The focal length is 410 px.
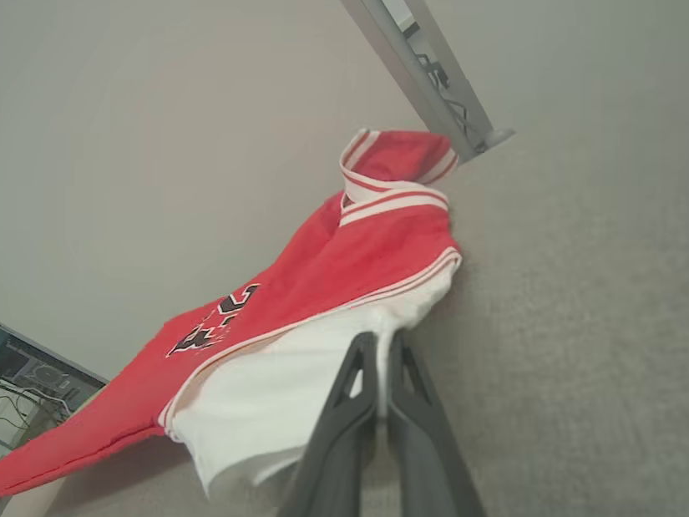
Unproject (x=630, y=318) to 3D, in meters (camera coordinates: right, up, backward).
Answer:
(0.089, -0.018, -0.120)

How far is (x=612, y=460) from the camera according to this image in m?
0.096

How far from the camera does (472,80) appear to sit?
508mm

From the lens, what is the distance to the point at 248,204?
65.8cm

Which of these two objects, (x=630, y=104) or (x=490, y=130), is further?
(x=490, y=130)

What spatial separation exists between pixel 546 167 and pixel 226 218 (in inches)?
21.71

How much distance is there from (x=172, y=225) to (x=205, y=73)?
25.8 cm

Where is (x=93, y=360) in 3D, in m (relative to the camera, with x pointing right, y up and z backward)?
(-0.586, -0.239, -0.975)

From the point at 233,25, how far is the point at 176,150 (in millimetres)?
194

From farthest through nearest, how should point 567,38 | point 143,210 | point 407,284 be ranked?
point 143,210 → point 567,38 → point 407,284

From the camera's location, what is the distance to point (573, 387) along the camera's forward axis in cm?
11.6

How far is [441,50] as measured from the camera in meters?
0.496

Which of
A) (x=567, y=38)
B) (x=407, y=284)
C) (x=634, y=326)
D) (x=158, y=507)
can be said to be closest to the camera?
(x=634, y=326)

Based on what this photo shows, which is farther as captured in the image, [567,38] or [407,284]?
[567,38]

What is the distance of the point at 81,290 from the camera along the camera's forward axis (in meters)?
0.832

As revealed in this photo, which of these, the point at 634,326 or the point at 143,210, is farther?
the point at 143,210

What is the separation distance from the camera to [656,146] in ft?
0.546

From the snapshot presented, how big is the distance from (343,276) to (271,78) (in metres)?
0.407

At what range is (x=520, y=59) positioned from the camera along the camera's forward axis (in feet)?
1.582

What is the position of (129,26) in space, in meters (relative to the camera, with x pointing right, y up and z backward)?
(-0.254, 0.274, -0.532)

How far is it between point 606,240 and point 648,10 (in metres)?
0.437

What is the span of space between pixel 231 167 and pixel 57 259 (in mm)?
419

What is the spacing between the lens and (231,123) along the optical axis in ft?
1.918
